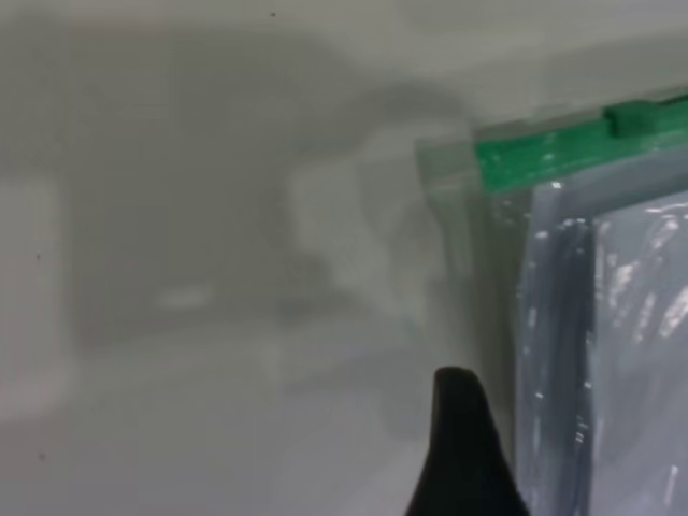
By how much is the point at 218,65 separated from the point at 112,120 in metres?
0.026

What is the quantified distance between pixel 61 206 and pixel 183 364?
44 millimetres

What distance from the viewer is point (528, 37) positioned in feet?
0.558

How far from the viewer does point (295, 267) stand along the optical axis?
0.158m

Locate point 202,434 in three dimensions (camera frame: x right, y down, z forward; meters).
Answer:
(-0.035, 0.040, 0.156)

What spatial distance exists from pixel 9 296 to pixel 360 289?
78 millimetres

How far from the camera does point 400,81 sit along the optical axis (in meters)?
0.160

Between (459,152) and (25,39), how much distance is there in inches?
4.01

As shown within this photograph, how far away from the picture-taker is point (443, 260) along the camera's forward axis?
0.175 meters

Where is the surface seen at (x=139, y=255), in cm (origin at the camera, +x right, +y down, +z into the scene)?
(-4.7, -0.2, 14.6)

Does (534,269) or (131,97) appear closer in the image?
(131,97)

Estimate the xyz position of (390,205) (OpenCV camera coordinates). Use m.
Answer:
(0.010, -0.015, 0.166)

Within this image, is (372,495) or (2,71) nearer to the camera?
(2,71)

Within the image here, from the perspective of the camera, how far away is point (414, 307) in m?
0.173

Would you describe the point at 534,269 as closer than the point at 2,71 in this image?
No

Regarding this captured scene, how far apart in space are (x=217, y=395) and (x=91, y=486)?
0.109 feet

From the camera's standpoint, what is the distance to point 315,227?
0.522 feet

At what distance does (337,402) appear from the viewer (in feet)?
0.546

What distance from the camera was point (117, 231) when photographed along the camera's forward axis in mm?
144

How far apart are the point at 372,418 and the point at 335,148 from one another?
7.0 cm

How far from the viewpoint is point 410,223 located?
0.554 ft
